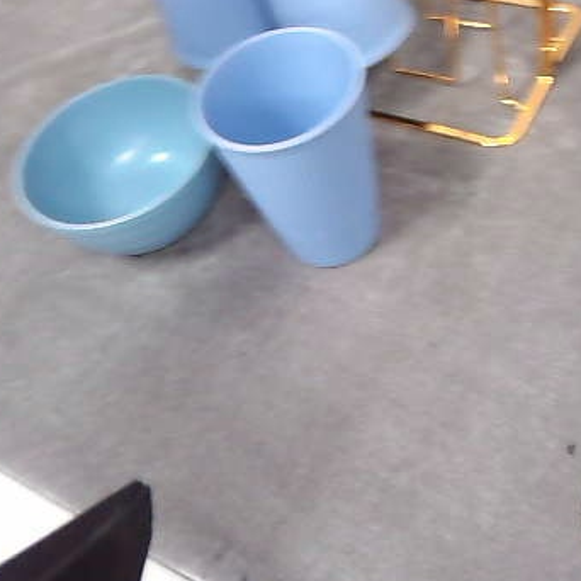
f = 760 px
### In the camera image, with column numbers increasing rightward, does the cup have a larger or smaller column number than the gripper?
smaller

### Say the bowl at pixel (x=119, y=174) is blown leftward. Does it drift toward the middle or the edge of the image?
the edge

